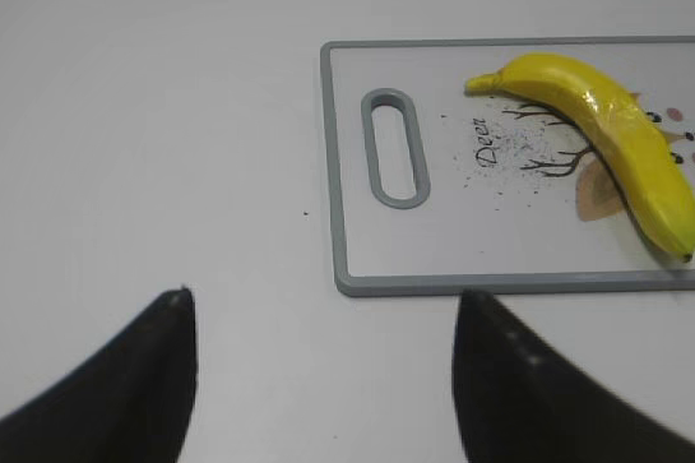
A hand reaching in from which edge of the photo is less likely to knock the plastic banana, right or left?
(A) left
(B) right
A

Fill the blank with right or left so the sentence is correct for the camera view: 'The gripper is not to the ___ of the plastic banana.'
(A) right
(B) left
A

